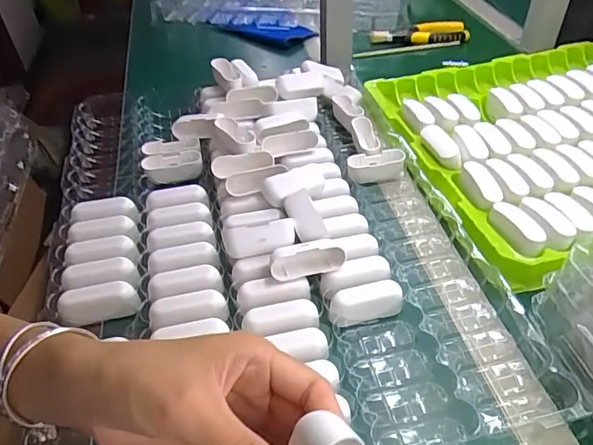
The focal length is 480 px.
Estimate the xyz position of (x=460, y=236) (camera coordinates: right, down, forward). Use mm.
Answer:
(157, 14, 450)

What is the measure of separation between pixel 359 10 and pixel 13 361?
0.863m

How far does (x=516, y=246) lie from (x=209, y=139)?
36.2 centimetres

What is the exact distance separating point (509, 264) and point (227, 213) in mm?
277

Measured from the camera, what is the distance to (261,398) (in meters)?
0.237

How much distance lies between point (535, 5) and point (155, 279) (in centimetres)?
67.1

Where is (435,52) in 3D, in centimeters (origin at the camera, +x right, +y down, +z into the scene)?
(24.0, -28.7, 84.7)

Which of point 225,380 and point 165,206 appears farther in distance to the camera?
point 165,206

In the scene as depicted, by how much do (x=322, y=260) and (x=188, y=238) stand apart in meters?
0.134

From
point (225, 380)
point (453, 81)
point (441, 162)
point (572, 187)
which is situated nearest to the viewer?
point (225, 380)

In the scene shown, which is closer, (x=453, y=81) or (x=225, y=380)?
(x=225, y=380)

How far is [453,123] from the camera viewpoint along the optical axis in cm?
58.9

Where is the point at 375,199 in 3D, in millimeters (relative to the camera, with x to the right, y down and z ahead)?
(87, -23, 527)

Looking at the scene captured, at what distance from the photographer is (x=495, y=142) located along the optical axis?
54.9 centimetres

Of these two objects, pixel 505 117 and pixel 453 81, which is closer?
pixel 505 117

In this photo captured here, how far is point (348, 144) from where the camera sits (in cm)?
61.2

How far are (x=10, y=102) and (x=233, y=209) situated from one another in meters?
0.999

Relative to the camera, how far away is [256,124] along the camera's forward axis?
23.13 inches

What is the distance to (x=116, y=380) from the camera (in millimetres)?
217

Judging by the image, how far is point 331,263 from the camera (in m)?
0.413

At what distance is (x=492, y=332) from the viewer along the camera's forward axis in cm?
38.8

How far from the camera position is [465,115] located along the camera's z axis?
2.062ft

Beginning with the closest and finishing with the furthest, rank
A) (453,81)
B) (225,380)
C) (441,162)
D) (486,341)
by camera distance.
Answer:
(225,380) < (486,341) < (441,162) < (453,81)
